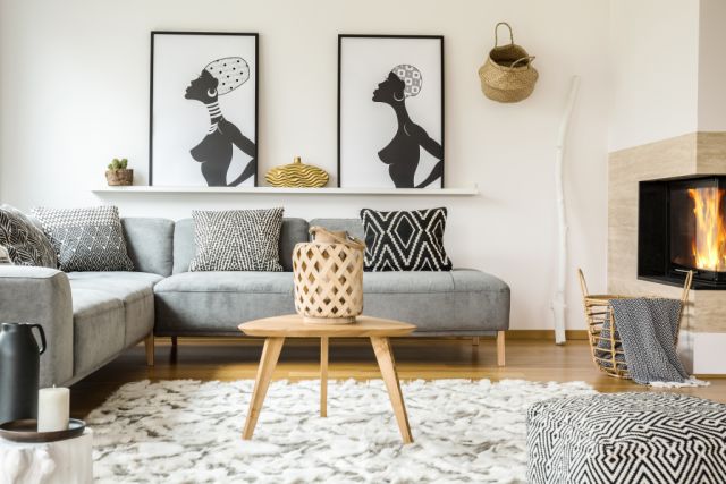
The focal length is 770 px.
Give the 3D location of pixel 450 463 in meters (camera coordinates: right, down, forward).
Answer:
(0.26, 0.66, 2.32)

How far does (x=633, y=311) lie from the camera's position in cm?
372

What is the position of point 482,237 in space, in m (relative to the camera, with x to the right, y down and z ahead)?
(0.78, -0.03, 5.05)

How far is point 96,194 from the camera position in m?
4.98

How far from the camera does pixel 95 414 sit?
292cm

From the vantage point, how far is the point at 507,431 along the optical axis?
8.77 ft

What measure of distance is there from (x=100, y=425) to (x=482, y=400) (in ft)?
4.89

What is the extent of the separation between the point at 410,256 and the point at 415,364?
26.3 inches

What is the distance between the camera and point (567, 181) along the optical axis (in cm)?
505

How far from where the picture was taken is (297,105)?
5008 mm

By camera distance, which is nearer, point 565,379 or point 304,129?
point 565,379

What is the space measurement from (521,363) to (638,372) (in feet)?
2.30

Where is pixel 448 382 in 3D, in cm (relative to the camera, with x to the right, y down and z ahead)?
(40, 65, 357)

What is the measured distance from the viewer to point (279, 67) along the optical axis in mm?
5000

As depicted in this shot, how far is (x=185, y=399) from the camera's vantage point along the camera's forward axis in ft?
10.5

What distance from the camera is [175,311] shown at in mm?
4020

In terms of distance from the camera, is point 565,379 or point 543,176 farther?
point 543,176

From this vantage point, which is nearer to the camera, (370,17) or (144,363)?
(144,363)

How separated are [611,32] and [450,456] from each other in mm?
3583

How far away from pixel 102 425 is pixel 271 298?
141 cm

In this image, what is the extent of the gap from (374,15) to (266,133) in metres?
1.04
